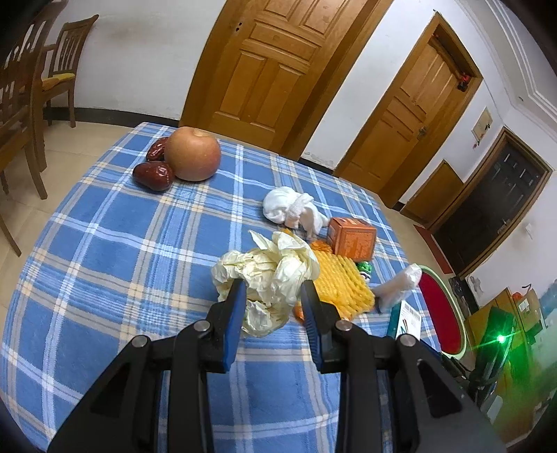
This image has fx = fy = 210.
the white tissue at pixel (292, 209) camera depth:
251 millimeters
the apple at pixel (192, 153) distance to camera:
222 millimeters
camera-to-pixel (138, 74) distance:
947 millimeters
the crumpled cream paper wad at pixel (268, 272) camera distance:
117 millimeters
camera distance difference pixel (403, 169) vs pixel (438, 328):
1636 millimeters
